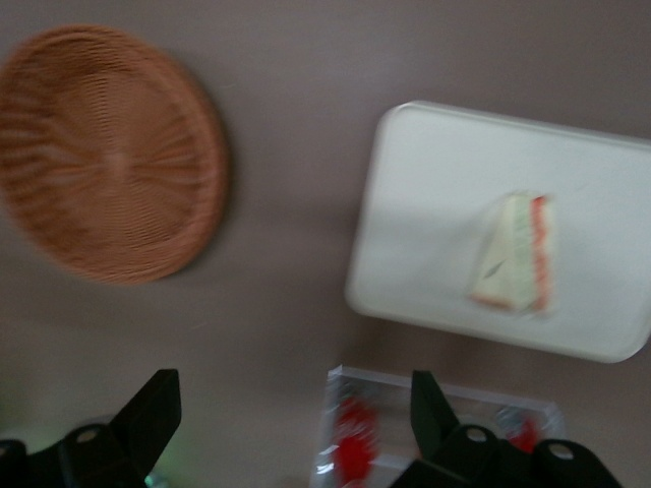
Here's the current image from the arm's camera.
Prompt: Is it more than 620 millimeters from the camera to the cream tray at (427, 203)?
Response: No

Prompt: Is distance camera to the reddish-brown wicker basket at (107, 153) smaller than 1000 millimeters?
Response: Yes

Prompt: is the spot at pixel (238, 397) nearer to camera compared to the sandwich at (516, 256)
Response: No

